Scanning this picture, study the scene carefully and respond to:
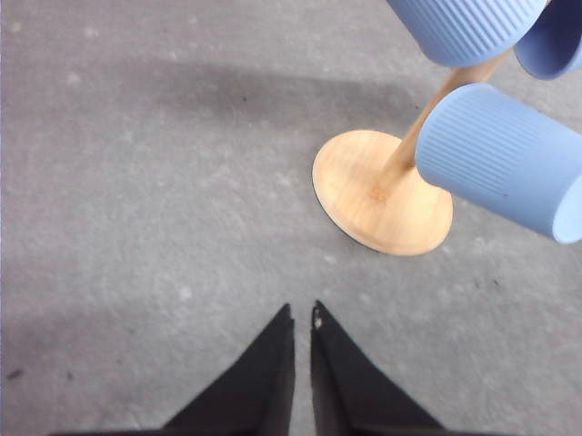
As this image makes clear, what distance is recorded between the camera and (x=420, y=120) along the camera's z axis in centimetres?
35.0

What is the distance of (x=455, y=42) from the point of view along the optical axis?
24.6 cm

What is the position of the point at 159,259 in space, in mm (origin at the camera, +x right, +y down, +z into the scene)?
(-109, 32, 314)

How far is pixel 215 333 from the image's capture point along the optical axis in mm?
296

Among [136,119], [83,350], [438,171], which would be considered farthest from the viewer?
[136,119]

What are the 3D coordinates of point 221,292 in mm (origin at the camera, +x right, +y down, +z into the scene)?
(-62, 57, 314)

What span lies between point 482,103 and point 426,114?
2.55 inches

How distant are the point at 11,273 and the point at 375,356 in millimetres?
265

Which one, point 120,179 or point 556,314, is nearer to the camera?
point 120,179

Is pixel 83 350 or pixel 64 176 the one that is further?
pixel 64 176

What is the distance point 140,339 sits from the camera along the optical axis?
279 mm

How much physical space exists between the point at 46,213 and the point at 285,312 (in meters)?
0.26

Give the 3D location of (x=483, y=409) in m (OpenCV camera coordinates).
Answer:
(0.142, 0.152, 0.328)

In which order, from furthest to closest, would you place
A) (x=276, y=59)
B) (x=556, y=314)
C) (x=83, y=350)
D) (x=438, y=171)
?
(x=276, y=59), (x=556, y=314), (x=438, y=171), (x=83, y=350)

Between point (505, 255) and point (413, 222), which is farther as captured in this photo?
point (505, 255)

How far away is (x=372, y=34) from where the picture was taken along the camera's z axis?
1.970ft

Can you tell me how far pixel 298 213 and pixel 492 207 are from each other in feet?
0.54

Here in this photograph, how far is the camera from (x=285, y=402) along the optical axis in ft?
0.32

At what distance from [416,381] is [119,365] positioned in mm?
217

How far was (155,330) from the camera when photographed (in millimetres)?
285

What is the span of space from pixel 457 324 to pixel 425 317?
32mm

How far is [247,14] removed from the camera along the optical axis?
20.90 inches

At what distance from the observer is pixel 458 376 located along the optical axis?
33.7 cm
